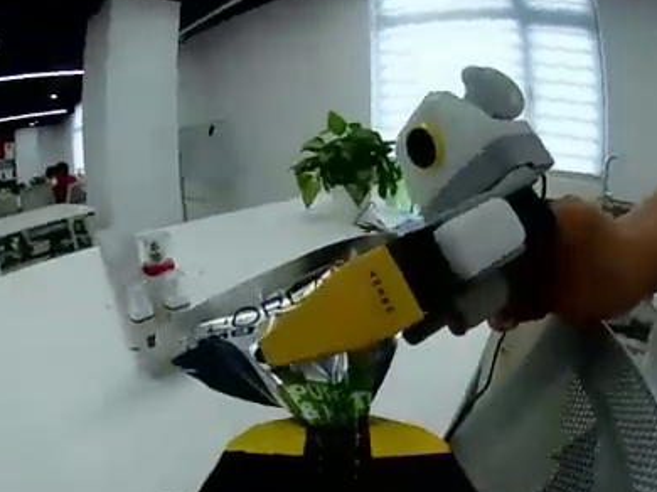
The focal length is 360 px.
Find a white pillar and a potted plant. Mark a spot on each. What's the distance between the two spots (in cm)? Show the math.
White pillar: at (132, 41), depth ≈ 216.8 cm
Potted plant: at (347, 159), depth ≈ 107.8 cm
Difference across the image ≈ 220.0 cm
Depth difference = 216.8 - 107.8 = 109.0 cm
Distance = √(difference across the image² + depth difference²) = √(220.0² + 109.0²) = 245.5 cm
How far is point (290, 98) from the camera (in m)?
2.842
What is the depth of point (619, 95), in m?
1.656
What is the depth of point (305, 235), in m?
1.074
